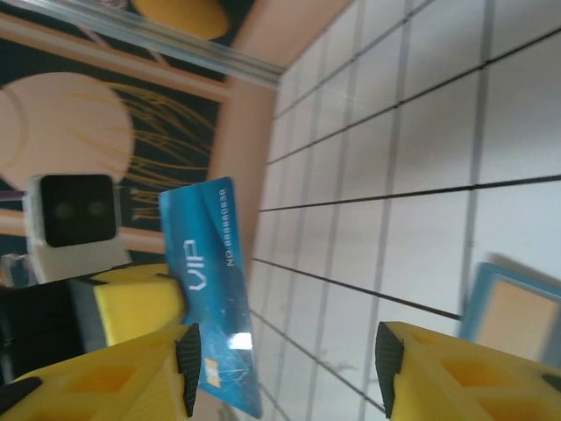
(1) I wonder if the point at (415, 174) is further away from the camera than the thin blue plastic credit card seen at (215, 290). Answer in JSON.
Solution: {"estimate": true}
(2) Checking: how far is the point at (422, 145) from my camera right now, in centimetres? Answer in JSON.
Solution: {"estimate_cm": 32.3}
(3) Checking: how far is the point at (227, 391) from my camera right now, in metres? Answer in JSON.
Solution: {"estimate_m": 0.133}
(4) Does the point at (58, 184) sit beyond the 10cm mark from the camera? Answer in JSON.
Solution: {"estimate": true}
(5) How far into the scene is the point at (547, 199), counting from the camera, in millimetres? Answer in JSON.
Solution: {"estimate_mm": 215}
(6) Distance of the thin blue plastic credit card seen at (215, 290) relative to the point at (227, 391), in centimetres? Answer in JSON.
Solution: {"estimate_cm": 3.9}
